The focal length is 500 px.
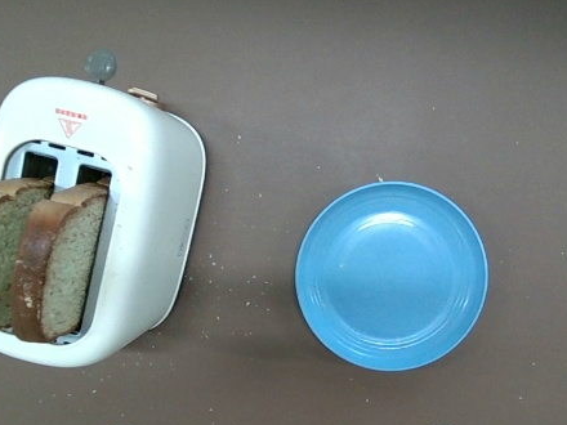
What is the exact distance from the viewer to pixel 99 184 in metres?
0.391

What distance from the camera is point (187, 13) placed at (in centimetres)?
53.4

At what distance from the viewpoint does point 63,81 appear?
1.263ft

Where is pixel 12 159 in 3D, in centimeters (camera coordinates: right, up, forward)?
(-20.2, 3.9, 39.0)

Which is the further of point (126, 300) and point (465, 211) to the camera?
point (465, 211)

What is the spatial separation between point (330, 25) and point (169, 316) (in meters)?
0.350

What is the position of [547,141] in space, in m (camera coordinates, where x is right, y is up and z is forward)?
(0.277, 0.075, 0.512)

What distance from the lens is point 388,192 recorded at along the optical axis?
0.508 metres

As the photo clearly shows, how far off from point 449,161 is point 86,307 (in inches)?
14.67

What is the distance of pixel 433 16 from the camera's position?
51.8 cm

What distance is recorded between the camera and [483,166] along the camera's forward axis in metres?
0.517

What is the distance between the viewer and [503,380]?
1.707ft

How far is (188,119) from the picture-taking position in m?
0.537

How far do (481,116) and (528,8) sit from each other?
0.119 m

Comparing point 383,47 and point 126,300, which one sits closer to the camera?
point 126,300

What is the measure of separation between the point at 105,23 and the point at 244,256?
0.279 m

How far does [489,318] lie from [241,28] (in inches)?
15.85

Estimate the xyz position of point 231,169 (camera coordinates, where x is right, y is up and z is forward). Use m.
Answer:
(-0.054, 0.044, 0.535)

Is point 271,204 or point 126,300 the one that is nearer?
point 126,300

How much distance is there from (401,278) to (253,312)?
0.534 feet

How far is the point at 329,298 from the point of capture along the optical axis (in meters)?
0.522
